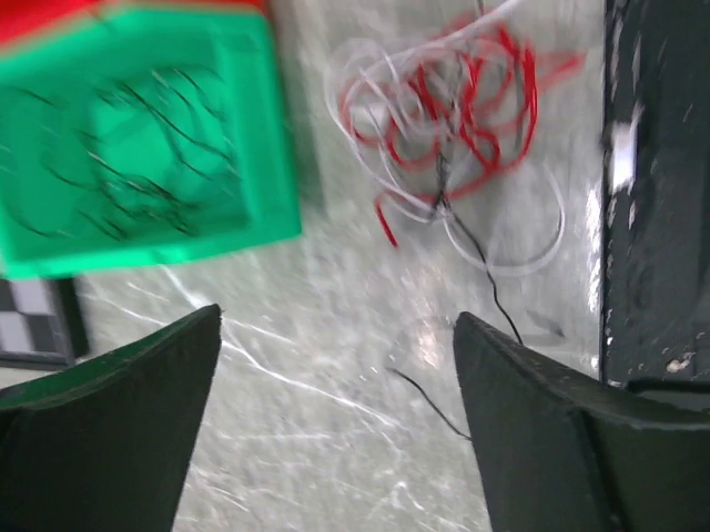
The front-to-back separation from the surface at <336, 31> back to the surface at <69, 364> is 11.0 cm.
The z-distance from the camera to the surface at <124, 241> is 25.8 cm.
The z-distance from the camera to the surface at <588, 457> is 6.4 cm.
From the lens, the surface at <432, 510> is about 29.1 cm away.
